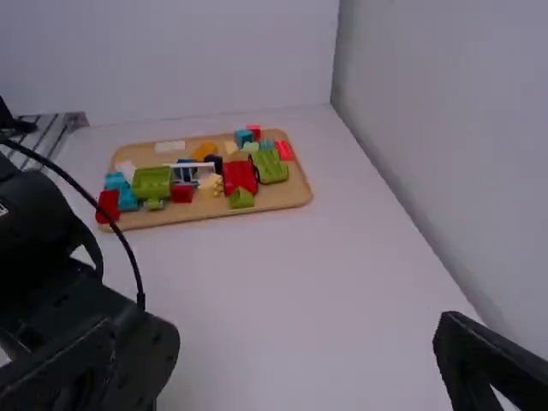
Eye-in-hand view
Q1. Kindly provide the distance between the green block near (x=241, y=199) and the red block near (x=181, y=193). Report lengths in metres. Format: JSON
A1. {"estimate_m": 0.107}

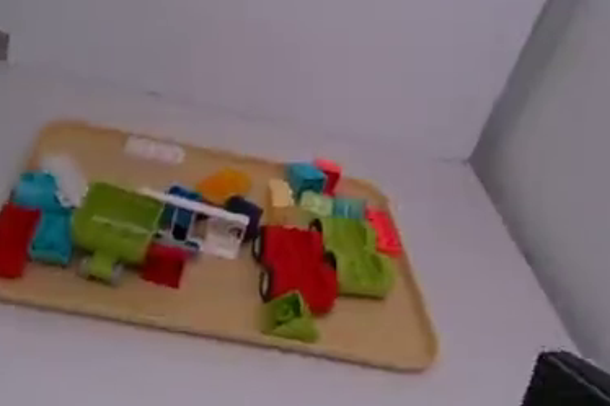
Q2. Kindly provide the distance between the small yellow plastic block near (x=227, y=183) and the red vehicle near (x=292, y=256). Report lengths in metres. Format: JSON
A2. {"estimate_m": 0.116}

